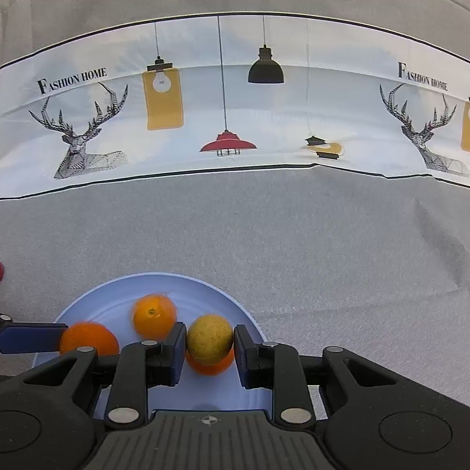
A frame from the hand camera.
Q: Would a gripper starting at the right edge of the image have more or less risk of hitting the orange located at (153, 313) than one at the left edge?
A: less
Q: If you stood in front of the camera facing into its lens, which hand would be on the side of the orange located at (153, 313): left or right?
A: right
